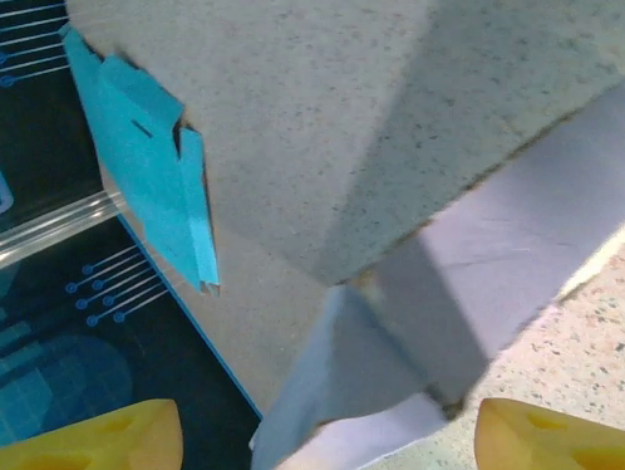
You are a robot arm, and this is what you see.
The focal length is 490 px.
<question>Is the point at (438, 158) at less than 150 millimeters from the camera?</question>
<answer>no</answer>
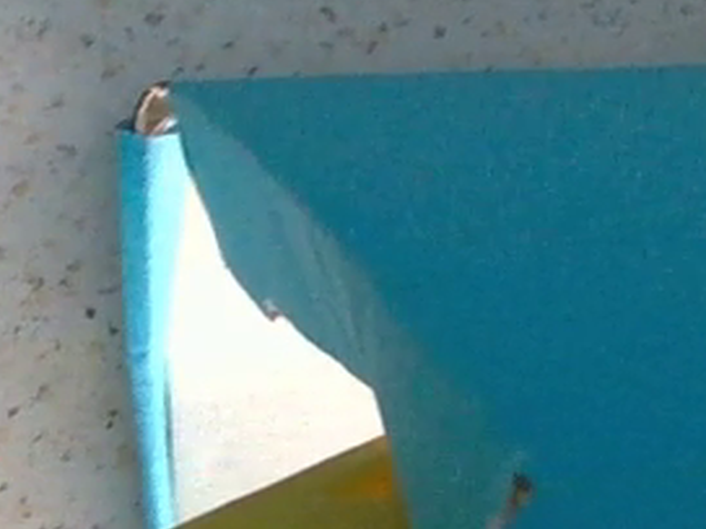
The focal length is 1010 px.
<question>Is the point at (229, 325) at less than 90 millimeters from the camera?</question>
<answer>no</answer>
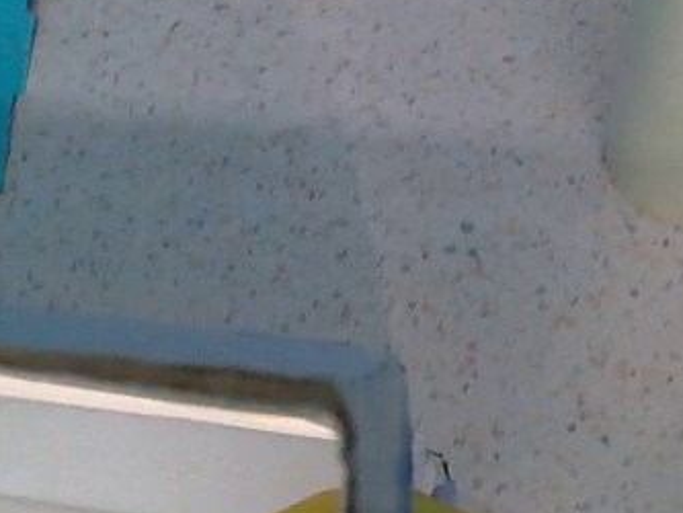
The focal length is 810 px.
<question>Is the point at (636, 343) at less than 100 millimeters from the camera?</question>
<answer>no</answer>
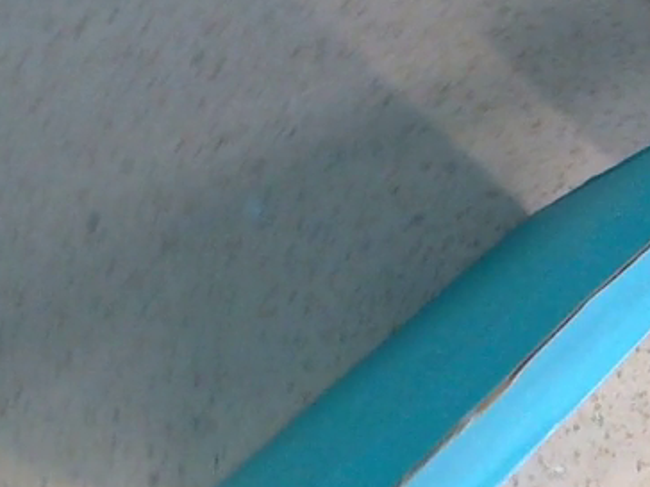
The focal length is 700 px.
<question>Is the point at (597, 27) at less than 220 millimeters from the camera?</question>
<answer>no</answer>
